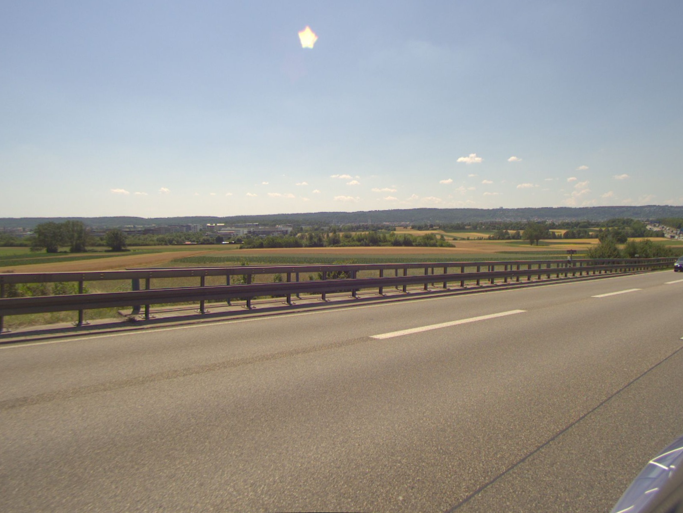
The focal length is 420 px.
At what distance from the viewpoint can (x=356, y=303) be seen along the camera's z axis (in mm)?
12791

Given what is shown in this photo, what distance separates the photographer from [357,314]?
34.9 ft

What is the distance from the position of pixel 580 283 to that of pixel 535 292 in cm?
658

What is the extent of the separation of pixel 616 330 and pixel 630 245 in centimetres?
5249

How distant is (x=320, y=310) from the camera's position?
37.5ft

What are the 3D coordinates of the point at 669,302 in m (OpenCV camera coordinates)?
(10.11, 1.38, 13.59)

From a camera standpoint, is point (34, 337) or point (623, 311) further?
point (623, 311)

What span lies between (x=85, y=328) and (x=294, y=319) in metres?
4.29

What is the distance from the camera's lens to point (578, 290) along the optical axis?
1821 cm

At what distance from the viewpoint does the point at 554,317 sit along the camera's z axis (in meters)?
10.3

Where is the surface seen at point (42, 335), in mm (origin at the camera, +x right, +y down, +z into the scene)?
(-5473, 1385, 7540)

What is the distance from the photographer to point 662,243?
192 ft

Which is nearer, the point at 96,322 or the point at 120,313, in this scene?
the point at 96,322

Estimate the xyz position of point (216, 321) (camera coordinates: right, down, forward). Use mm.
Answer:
(-2853, 1418, 9535)

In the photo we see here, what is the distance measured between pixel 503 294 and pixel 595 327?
23.3ft

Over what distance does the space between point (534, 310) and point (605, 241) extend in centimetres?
4137

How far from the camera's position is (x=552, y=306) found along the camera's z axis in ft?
41.2

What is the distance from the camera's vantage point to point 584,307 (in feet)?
40.7

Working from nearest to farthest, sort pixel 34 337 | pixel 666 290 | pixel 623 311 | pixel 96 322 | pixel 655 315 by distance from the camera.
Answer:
1. pixel 34 337
2. pixel 96 322
3. pixel 655 315
4. pixel 623 311
5. pixel 666 290

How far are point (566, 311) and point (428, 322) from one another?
4214mm

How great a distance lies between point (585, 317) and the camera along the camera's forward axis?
1038cm

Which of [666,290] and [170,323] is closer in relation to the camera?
[170,323]

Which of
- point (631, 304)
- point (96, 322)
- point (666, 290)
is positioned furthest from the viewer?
point (666, 290)
